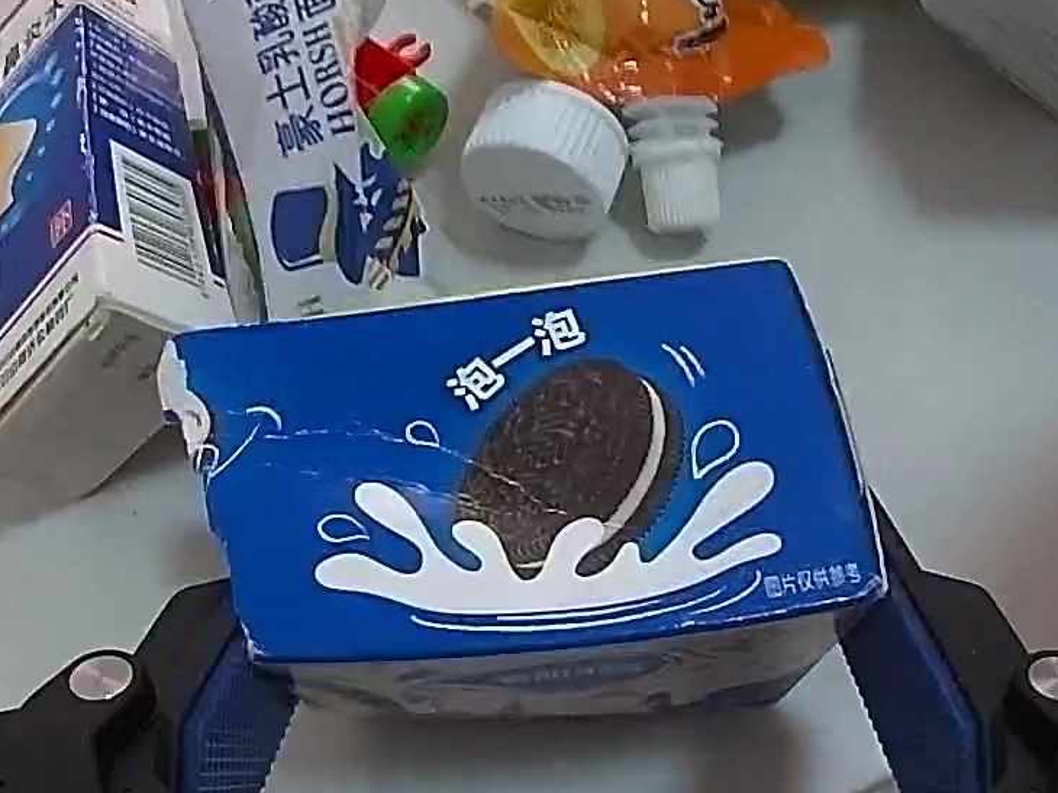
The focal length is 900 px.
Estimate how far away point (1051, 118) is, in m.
0.200
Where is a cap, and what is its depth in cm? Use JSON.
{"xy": [542, 164], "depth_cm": 16.4}
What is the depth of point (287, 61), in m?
0.137
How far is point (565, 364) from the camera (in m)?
0.104
